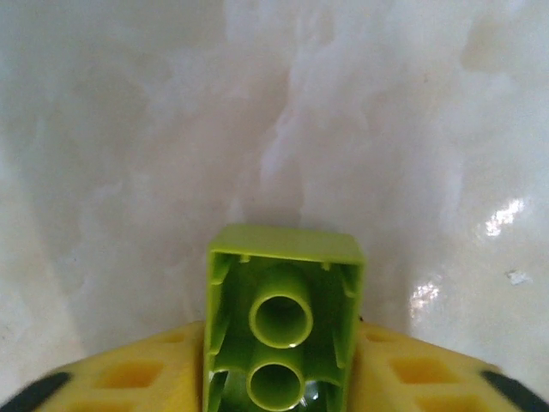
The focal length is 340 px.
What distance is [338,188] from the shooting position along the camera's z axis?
0.282 feet

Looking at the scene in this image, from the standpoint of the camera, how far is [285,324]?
7.7 cm

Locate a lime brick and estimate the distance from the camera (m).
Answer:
(281, 317), 0.079 m

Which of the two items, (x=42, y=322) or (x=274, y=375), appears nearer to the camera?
(x=274, y=375)

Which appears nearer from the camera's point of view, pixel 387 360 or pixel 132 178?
pixel 387 360

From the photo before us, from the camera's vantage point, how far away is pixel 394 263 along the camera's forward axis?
0.09 meters

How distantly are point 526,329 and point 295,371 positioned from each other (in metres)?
0.07

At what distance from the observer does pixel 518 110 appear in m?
0.08

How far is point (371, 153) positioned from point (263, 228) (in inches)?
1.29

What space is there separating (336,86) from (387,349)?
0.201 feet

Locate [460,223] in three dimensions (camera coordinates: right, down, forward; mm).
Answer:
(47, 4, 85)

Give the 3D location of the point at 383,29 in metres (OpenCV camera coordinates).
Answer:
(0.025, -0.042, 0.078)

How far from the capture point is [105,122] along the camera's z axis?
0.286ft

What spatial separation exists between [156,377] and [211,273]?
23 millimetres

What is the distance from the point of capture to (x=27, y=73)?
86 millimetres

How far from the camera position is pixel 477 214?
8.5 cm

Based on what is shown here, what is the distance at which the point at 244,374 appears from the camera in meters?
0.09
